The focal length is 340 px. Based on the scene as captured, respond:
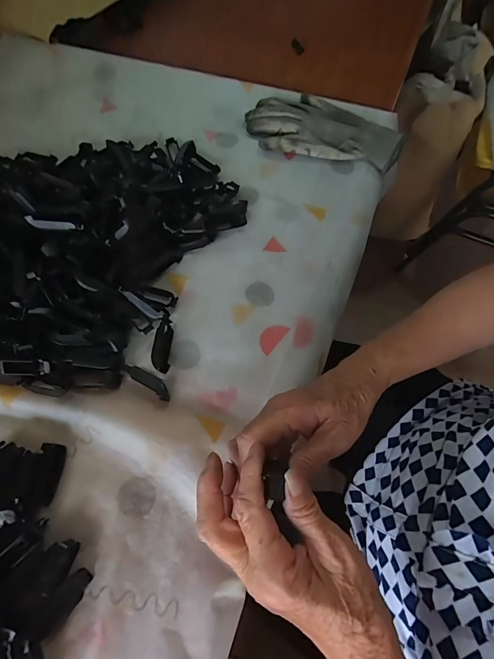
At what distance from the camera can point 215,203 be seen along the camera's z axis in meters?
0.425

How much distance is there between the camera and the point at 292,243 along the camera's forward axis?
0.418 m

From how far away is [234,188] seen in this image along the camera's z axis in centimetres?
44.7

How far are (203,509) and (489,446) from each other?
238 mm

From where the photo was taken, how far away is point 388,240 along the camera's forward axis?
3.665 feet

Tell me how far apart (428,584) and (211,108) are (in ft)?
1.957

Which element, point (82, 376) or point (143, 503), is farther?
point (82, 376)

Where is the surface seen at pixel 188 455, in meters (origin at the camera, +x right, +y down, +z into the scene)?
(-0.052, 0.110, 0.299)

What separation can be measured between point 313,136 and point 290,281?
22.3cm

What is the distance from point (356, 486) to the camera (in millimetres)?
394

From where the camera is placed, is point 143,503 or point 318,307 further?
point 318,307

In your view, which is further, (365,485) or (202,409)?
(365,485)

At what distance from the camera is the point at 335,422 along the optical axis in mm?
256

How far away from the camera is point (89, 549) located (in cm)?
28.0

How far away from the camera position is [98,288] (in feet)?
1.139

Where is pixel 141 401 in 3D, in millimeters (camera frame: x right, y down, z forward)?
(-102, 70, 332)

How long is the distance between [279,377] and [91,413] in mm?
180

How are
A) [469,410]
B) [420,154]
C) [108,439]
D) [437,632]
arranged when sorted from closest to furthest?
[437,632]
[108,439]
[469,410]
[420,154]

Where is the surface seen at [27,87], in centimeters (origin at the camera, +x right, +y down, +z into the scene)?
(-31.5, -34.6, 49.6)

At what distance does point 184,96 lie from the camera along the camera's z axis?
0.504 metres

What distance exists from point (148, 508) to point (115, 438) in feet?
0.220

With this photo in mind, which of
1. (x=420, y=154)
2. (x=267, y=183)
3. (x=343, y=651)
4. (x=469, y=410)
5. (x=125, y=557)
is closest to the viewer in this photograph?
(x=343, y=651)

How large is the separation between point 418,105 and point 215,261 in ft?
1.898
